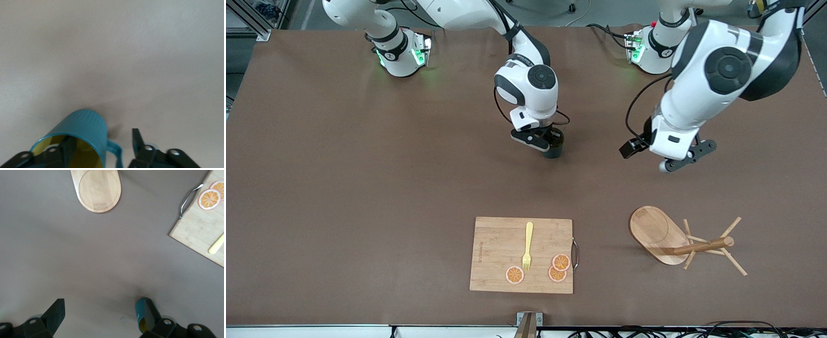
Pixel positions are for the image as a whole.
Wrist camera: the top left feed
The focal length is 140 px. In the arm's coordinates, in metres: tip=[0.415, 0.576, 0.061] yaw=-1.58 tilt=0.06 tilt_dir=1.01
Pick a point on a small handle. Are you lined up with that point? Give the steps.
Small handle: at (117, 154)
Going straight down, the gripper lands at: (108, 116)
Offset right in the picture ≈ 0.016 m
Offset up in the picture ≈ -0.050 m
Picture right, in the arm's axes = (cos(yaw), sin(yaw)) = (cos(-1.58), sin(-1.58)) = (-0.009, -1.000)
Picture up, in the arm's axes = (-sin(yaw), cos(yaw)) = (1.000, -0.009)
Move = offset right * picture right + offset up * picture up = 0.016 * (-0.009, -1.000) + (-0.050) * (1.000, -0.009) = (-0.050, -0.016) m
Target = tip + move = (0.415, 0.576) + (-0.050, -0.016) = (0.365, 0.560) m
Length of the move = sqrt((-0.050)^2 + (-0.016)^2) = 0.052 m
Lined up (within 0.02 m)? 0.052 >= 0.02, so no
